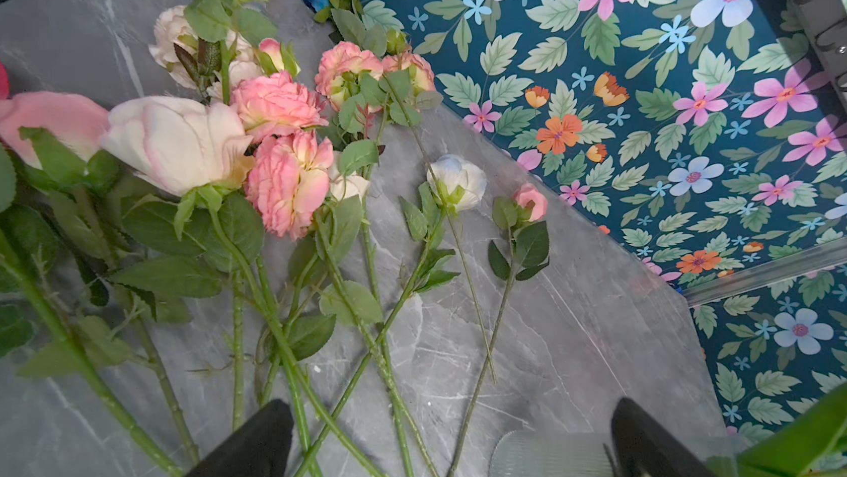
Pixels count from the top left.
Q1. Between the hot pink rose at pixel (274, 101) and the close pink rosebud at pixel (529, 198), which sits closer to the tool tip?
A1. the hot pink rose

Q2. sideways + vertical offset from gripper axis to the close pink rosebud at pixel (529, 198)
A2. 10.6 cm right; 10.6 cm down

